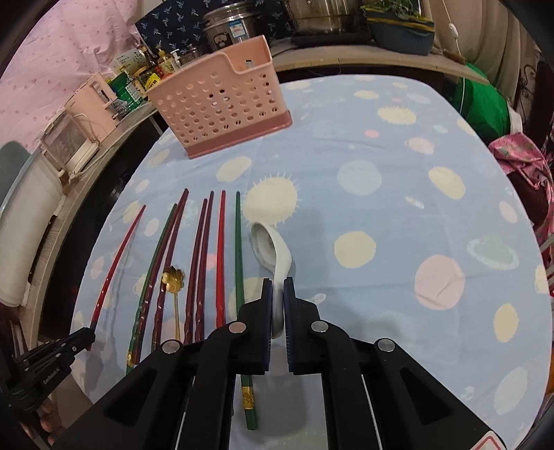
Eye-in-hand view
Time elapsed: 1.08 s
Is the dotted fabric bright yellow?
No, the fabric is pale blue with cream and beige dots.
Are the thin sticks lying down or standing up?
The thin sticks are lying down on the dotted fabric.
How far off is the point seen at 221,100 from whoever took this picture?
It's 25.2 cm away.
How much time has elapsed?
1.08 s
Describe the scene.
A black gripper reaches over a surface covered in pale blue fabric with cream and beige dots. Several thin sticks in dark red, red and green lie on the left side, and a pinkish box stands at the far end. Kitchen-like clutter, including pots and bottles, sits in the background.
